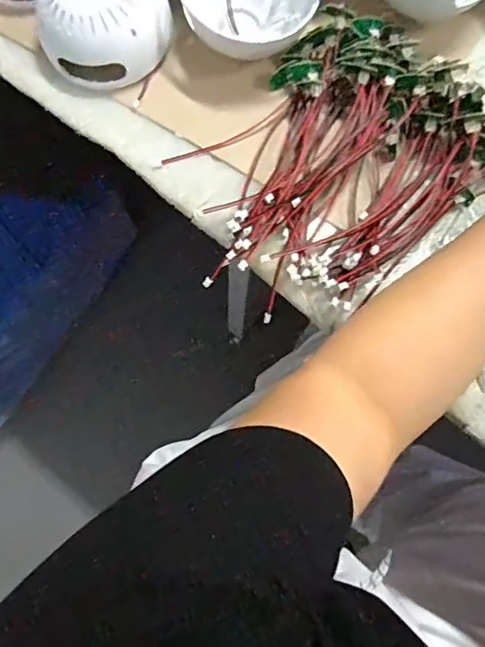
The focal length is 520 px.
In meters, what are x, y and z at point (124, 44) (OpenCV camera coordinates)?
(-0.096, -0.228, 0.413)

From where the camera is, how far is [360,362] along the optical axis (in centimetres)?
33.3

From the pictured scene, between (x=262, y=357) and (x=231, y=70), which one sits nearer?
(x=231, y=70)

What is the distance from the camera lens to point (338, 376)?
0.325 metres

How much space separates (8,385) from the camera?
2.888ft

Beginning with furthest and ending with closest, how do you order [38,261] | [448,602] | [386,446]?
[38,261]
[448,602]
[386,446]

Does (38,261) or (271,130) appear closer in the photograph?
(271,130)

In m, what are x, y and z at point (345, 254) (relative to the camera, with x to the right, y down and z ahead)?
(0.080, -0.054, 0.399)

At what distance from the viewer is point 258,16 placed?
1.524 feet

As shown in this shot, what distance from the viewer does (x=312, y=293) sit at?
0.411 metres

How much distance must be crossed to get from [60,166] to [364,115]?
19.60 inches

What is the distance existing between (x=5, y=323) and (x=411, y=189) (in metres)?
0.655

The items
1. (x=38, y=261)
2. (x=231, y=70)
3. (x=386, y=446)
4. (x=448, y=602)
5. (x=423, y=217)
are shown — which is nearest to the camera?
(x=386, y=446)

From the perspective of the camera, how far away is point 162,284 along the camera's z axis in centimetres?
89.1

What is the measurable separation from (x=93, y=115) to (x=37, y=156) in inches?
13.68

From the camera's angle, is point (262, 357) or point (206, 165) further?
point (262, 357)

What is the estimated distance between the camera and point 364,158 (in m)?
0.429

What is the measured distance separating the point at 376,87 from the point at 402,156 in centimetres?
6.1

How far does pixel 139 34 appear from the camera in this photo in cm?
41.4

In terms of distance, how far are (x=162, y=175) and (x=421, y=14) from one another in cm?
27.8

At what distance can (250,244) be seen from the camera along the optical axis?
39.6 cm

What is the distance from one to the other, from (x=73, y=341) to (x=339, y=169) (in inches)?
24.40

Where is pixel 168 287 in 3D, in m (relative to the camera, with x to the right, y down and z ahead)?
(-0.129, -0.063, 0.895)
